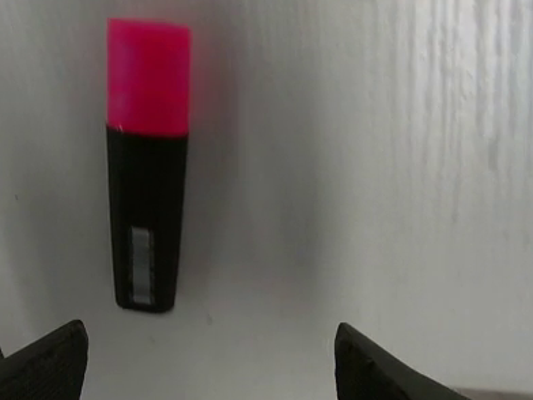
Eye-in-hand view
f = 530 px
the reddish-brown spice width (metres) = no reddish-brown spice in this image
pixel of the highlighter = 146,163
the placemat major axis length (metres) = not visible
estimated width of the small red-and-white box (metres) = not found
